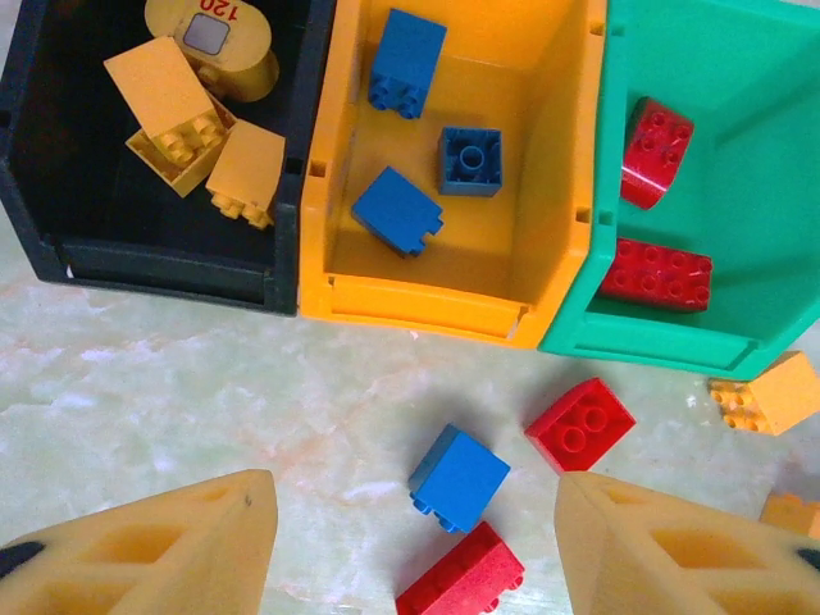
Q1. To the gripper's fingertips, which is closer: the red brick located at (579,424) or the blue brick located at (458,478)?
A1. The blue brick

Q2. Looking from the gripper camera, is the yellow brick located at (769,393) or the black bin located at (39,192) the one closer to the fingertips?
A2. The black bin

